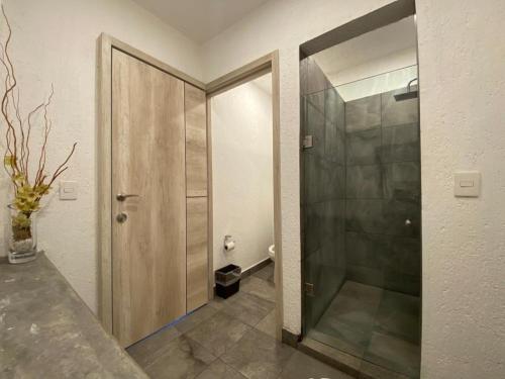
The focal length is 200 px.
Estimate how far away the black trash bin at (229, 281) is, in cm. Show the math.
Edges: (227, 264), (227, 298)
Real size ≈ 33.0 cm
Apparent size = 298 - 264 = 34 px
Distance from the camera = focal length × real size / apparent size = 200 × 33.0 / 34 = 194.1 cm
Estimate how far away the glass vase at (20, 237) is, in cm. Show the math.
Edges: (11, 204), (10, 263)
Real size ≈ 28.3 cm
Apparent size = √((11 - 10)² + (263 - 204)²) = 59 px
Distance from the camera = focal length × real size / apparent size = 200 × 28.3 / 59 = 95.9 cm
